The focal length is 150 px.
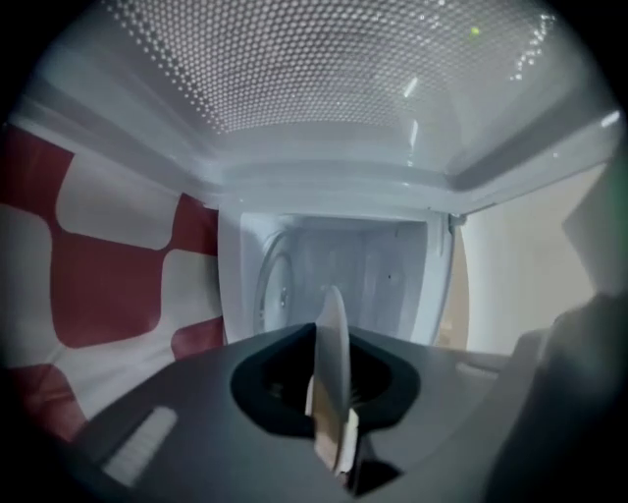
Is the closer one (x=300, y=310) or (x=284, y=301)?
(x=284, y=301)

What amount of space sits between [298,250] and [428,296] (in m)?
0.320

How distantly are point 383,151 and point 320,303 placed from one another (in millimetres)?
409

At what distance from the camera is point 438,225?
12.5cm

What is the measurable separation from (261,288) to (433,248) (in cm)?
20.0

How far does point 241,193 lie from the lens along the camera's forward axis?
4.08 inches

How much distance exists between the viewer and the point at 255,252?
0.542 feet

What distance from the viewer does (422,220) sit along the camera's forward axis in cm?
12.6

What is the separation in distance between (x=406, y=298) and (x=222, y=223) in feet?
0.717

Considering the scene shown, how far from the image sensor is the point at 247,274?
152mm

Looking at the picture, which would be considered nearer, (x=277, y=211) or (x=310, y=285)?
(x=277, y=211)

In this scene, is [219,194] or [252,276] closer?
[219,194]

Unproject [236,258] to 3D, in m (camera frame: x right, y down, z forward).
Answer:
(-0.082, 0.008, 0.142)

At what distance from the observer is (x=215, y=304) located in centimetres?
14.5

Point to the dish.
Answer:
[331,360]

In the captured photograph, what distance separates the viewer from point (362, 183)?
0.092 metres

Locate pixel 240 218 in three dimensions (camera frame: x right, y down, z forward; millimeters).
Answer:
(-76, -33, 137)

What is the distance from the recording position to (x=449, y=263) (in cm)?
12.4
